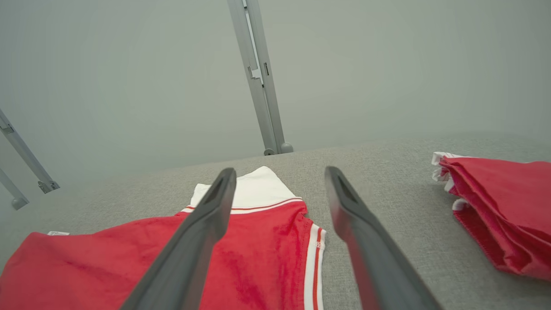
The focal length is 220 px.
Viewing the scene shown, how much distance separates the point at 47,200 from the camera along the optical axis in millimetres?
476

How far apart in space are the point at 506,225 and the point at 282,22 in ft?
2.00

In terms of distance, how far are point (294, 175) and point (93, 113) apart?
81.0 cm

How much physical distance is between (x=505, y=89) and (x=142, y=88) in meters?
1.07

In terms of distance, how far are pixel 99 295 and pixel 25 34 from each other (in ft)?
3.03

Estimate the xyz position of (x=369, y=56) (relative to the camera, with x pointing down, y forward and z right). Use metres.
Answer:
(-0.266, 0.606, 0.255)

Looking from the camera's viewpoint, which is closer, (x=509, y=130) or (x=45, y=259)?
(x=45, y=259)

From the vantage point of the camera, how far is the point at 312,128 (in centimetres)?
72.6

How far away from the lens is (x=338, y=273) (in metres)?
0.20

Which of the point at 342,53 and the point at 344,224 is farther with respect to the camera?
the point at 342,53

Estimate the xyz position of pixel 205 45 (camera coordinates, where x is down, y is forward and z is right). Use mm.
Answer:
(-310, 626, -199)

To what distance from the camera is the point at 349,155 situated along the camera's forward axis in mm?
381

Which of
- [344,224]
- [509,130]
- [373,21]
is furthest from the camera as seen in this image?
[509,130]

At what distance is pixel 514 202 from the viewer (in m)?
0.17

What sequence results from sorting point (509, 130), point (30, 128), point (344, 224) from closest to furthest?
point (344, 224), point (509, 130), point (30, 128)

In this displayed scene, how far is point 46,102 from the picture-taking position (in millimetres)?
757

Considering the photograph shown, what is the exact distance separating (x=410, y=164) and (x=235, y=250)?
0.27 metres

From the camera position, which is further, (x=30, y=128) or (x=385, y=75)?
(x=30, y=128)

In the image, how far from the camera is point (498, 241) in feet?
0.52

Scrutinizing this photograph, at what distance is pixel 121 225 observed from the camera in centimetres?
29.4

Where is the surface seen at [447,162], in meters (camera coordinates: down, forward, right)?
(0.008, 0.226, 0.174)

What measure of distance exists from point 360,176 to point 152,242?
0.28m

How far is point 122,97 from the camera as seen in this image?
72.5 centimetres
